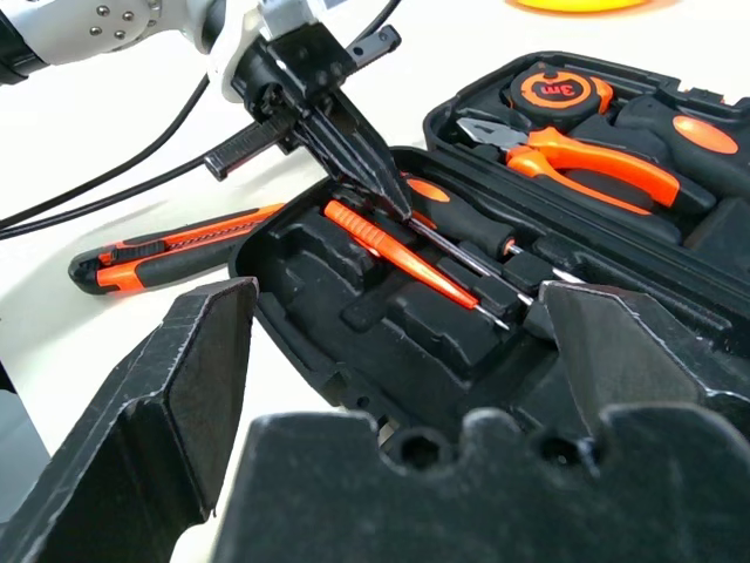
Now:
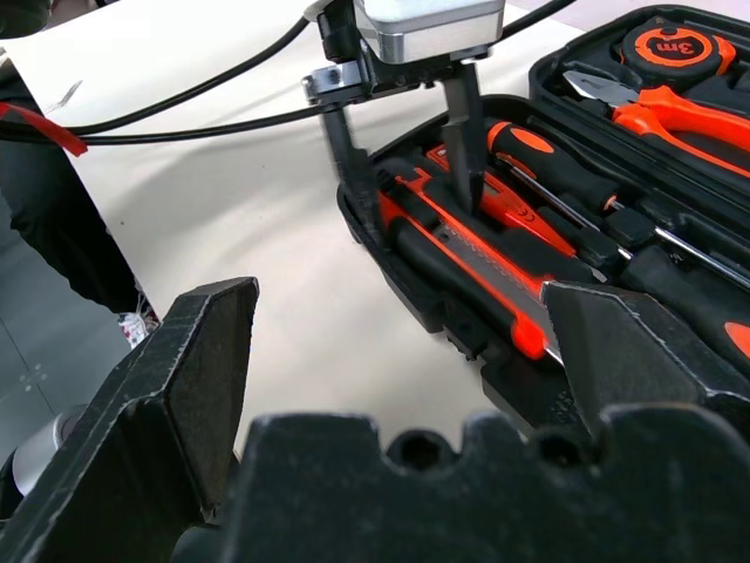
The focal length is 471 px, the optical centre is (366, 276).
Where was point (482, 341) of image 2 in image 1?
[382, 415]
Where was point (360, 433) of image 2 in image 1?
on the gripper
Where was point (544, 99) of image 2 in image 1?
[439, 148]
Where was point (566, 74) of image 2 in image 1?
[460, 121]
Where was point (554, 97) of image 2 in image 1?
[449, 146]
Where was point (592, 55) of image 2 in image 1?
[483, 102]
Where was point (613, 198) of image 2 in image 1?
[511, 242]
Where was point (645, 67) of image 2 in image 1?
[532, 110]
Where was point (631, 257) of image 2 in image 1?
[531, 302]
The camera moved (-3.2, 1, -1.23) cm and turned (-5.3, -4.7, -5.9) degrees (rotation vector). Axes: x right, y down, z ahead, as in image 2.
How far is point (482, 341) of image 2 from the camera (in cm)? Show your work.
Same point in image 1: (382, 415)
Lens distortion: small
Without the rotation = (382, 415) rotated by (5.3, 4.7, 5.9) degrees = (408, 372)
Shift in x = 408 - 482 = -74 px
Pixels from centre = 408 - 366 = 42 px
Depth = (focal length * move right - pixels from centre * move ahead) / shift = (471 * (-3.2) - 42 * (-1.23)) / (-74) = (-1507.2 - (-51.66)) / (-74) = -1455.54 / (-74) = 19.7 cm
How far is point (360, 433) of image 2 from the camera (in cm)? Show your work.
Same point in image 1: it moves with the camera, so can't triangulate
Depth ≈ 5.1 cm
